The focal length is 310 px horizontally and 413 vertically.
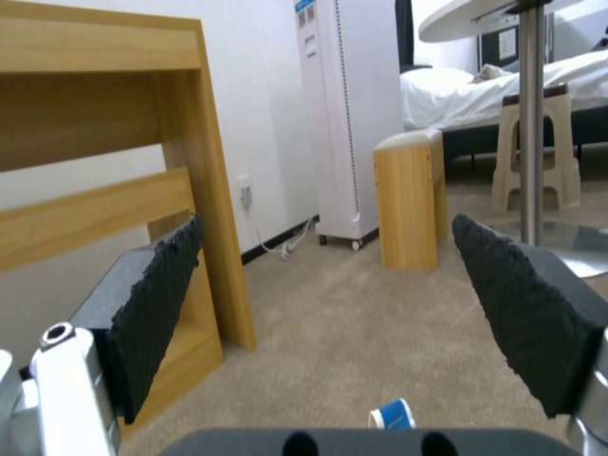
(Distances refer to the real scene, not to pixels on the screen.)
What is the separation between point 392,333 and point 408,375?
6.31 inches

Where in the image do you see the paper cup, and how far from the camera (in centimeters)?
[393, 414], 61.5 centimeters

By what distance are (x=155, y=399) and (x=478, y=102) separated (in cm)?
222.9

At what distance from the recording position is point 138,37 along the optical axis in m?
0.75

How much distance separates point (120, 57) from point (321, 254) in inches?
43.73

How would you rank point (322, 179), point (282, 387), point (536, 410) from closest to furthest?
1. point (536, 410)
2. point (282, 387)
3. point (322, 179)

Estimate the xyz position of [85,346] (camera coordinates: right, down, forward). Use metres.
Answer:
(-0.054, 0.022, 0.074)

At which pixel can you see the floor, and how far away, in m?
[354,329], 0.970 m

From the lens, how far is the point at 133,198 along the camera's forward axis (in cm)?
78.1

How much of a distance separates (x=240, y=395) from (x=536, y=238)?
3.219 ft

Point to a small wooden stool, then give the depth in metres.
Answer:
(408, 196), 1.183 metres

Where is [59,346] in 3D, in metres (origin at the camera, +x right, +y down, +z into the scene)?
(-0.060, 0.022, 0.074)

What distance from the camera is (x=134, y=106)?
3.429 ft

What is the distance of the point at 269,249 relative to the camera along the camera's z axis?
6.174 ft

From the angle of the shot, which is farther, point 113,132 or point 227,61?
point 227,61

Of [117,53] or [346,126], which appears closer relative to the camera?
[117,53]

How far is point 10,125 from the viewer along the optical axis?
0.83m

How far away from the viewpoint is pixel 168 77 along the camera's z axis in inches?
37.62

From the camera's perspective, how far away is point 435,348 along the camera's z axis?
2.702 feet

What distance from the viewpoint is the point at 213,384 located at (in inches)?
34.22
